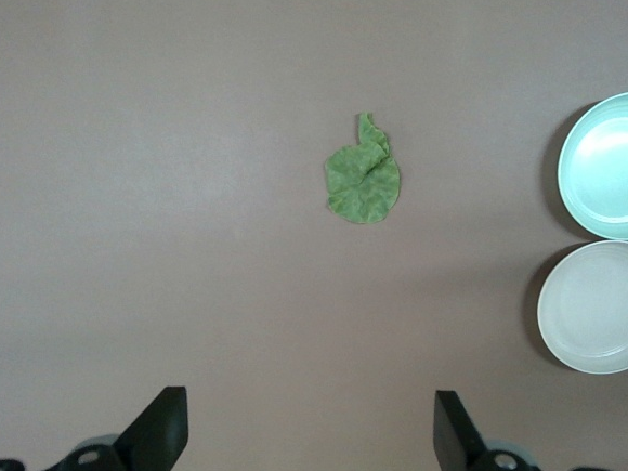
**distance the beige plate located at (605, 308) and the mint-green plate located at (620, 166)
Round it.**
The Euclidean distance from the beige plate located at (605, 308) to the mint-green plate located at (620, 166) measures 20 centimeters.

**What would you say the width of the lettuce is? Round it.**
Side to side, the width of the lettuce is about 11 centimeters.

